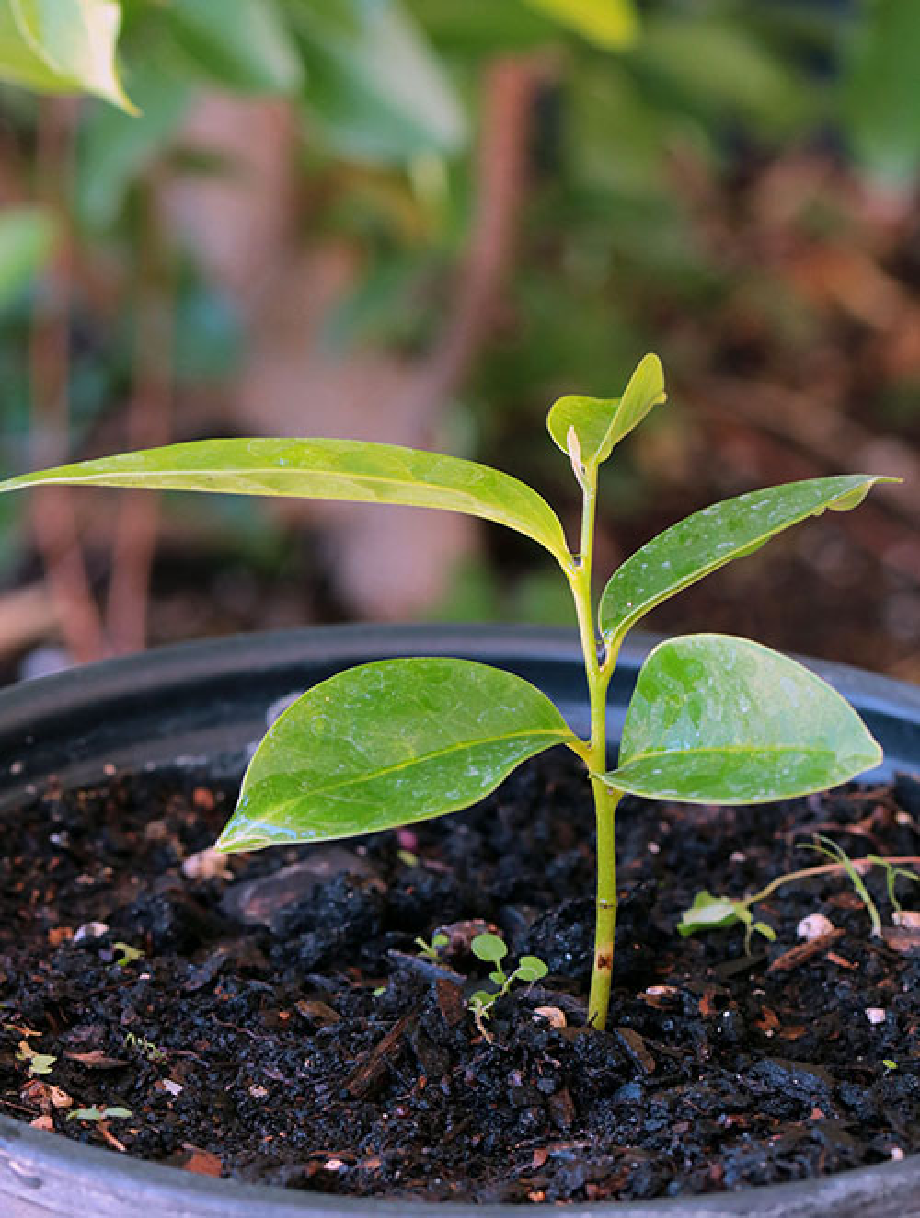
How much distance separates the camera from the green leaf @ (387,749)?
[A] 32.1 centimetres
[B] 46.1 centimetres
B
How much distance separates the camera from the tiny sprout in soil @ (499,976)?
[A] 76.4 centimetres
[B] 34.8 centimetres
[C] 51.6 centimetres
C
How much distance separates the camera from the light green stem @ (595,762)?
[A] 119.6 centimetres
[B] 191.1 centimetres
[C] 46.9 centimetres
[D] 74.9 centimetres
C
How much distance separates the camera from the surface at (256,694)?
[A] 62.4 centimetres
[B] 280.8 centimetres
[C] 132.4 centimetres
A
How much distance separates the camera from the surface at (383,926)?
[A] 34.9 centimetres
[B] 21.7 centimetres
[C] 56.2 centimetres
C
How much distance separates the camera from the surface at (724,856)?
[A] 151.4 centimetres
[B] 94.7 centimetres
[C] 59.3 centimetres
C
